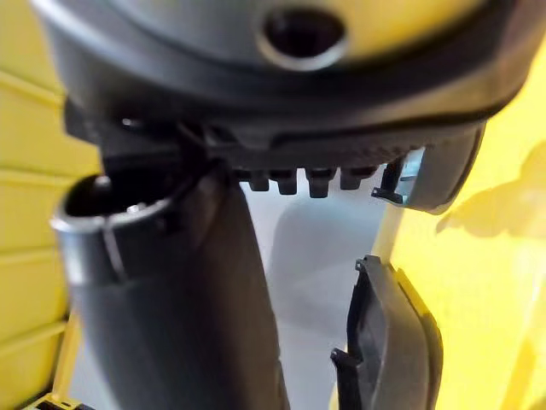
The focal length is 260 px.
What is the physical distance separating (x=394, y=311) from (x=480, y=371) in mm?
57

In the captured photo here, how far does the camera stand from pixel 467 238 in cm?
18.0

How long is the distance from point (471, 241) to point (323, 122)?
17.8 centimetres

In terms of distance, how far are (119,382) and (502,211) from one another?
201mm

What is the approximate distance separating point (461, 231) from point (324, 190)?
130mm

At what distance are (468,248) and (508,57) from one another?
0.165 m

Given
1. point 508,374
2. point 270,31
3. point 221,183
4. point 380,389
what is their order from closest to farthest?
point 270,31 < point 221,183 < point 508,374 < point 380,389

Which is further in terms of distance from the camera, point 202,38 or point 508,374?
point 508,374

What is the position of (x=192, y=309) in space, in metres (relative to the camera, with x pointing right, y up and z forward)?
(-0.020, -0.023, 0.060)

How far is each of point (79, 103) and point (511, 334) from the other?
0.186 metres

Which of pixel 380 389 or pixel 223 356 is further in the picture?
pixel 380 389

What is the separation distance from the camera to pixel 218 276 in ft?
0.214

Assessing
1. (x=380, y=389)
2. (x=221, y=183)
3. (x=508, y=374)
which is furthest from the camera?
(x=380, y=389)

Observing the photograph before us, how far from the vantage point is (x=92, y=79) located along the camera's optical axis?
0.048m

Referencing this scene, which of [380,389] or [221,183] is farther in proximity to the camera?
[380,389]

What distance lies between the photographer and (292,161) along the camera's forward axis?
7.2 centimetres

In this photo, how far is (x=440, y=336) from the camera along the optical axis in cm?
17.2

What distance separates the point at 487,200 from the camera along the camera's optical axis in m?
0.171

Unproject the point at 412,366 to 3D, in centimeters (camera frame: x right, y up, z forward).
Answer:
(8.7, -10.2, 16.6)

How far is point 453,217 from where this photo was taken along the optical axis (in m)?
0.206

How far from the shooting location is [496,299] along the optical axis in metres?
0.138

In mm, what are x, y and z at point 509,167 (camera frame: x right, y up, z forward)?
(143, 26, 158)

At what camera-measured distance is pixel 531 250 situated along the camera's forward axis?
0.411 feet
